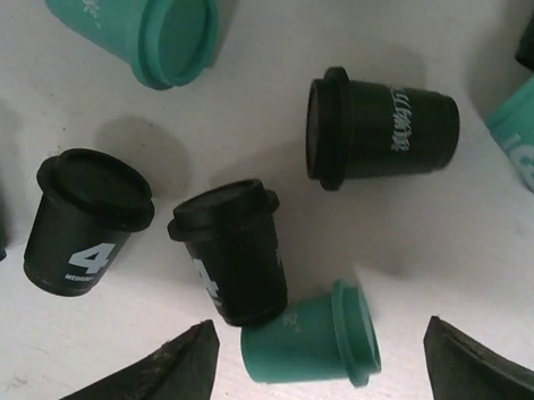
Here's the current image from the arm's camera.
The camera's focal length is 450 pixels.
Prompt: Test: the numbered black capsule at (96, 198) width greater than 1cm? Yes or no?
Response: yes

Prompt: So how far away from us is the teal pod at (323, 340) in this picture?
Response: approx. 14.0cm

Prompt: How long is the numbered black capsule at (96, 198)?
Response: approx. 4.9cm

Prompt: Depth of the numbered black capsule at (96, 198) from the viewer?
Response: approx. 13.3cm

